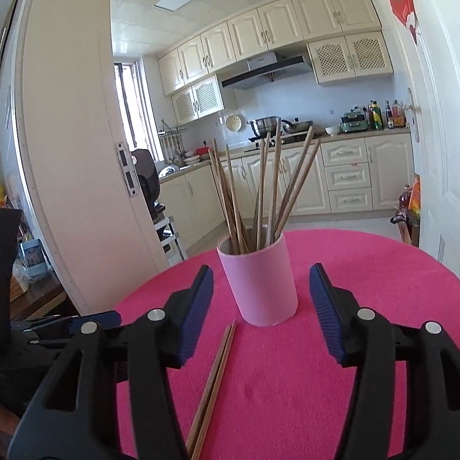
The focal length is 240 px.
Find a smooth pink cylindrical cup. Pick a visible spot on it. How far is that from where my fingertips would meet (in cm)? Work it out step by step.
Where the fingertips would meet: pixel (265, 276), depth ~ 12.9 cm
Smooth pink cylindrical cup: pixel (261, 278), depth ~ 24.6 cm
Forward = object depth - fingertip depth = 24.6 - 12.9 = 11.7 cm
Right of the fingertips ~ -0.3 cm
Down from the fingertips ~ 3.6 cm
Total distance = sqrt(forward**2 + right**2 + down**2) = sqrt(11.7**2 + (-0.3)**2 + 3.6**2) = 12.2 cm
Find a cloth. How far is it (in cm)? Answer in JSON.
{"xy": [280, 410], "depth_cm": 15.3}
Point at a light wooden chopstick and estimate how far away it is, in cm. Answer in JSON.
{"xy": [231, 334], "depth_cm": 26.0}
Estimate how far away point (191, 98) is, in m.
2.41
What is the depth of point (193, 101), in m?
2.42
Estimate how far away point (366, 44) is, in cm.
152.4
